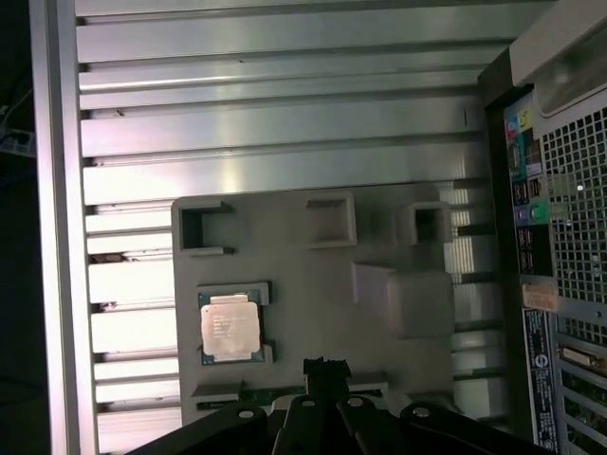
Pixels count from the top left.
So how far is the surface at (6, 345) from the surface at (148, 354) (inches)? Approximately 43.2 in.
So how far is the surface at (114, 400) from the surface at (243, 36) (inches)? Approximately 12.5 in.
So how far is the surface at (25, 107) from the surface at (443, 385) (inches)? Approximately 52.5 in.
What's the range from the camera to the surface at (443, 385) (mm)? About 300 mm from the camera.
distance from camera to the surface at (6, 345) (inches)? Estimated at 42.4 in.
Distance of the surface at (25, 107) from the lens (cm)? Roughly 110.4 cm.
